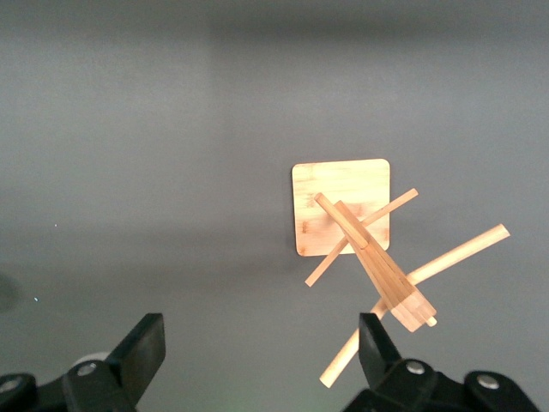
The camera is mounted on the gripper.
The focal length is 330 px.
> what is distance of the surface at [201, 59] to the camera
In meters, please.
0.524 meters.
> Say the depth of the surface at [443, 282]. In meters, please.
Roughly 0.596 meters.
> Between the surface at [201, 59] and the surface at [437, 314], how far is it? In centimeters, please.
About 60.7 centimeters, straight-line.
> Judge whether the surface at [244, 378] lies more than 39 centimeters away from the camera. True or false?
True
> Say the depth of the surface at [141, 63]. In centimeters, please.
The depth is 52.7 centimeters.
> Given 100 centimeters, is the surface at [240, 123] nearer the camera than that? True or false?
True
